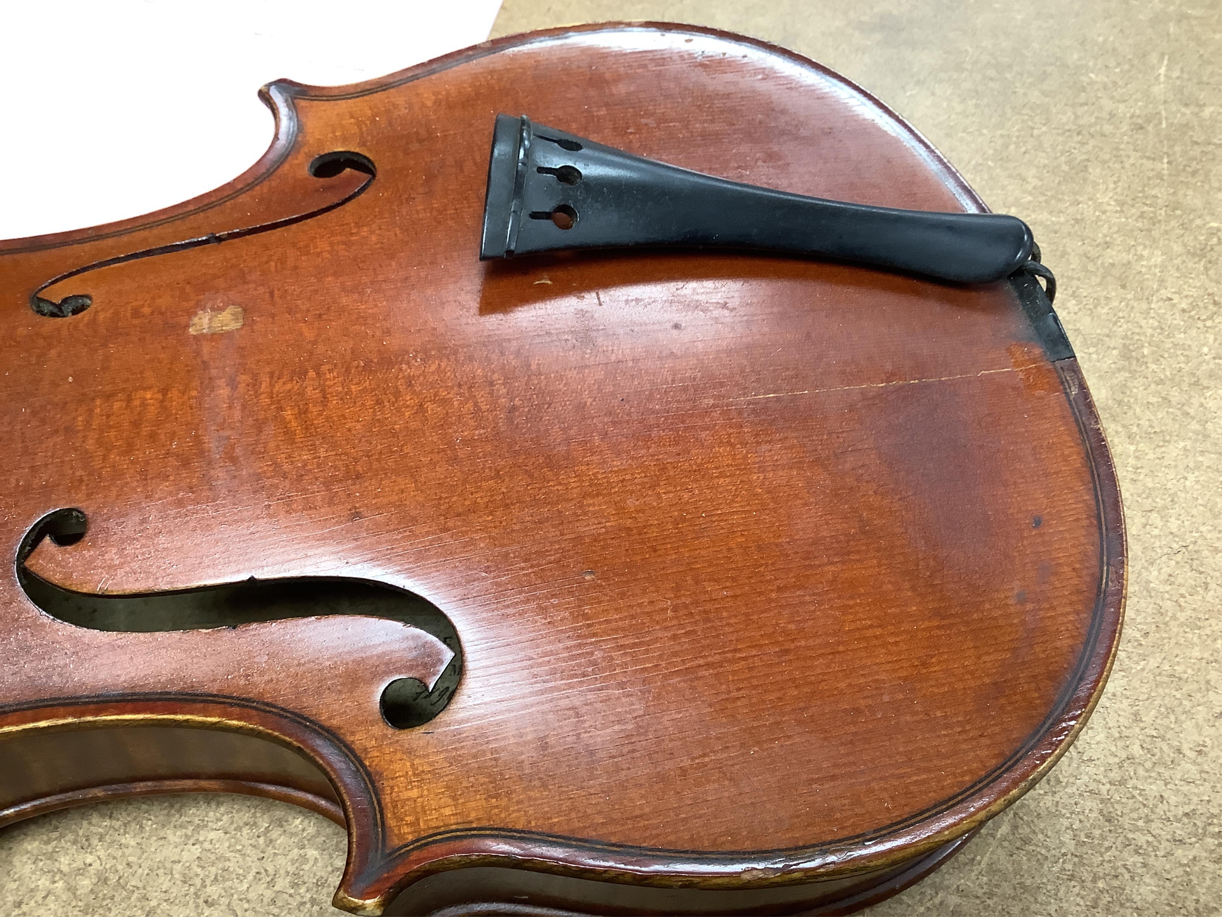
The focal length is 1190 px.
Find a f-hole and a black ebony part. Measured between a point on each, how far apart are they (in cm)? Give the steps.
F-hole: at (247, 610), depth ≈ 22.5 cm
Black ebony part: at (715, 213), depth ≈ 22.1 cm
Gap across the image ≈ 11.6 cm
Depth gap = 22.5 - 22.1 = 0.4 cm
Distance = √(gap across the image² + depth gap²) = √(11.6² + 0.4²) = 11.6 cm
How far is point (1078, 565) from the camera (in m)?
0.205
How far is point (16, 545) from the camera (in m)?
0.197
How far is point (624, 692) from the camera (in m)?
0.193
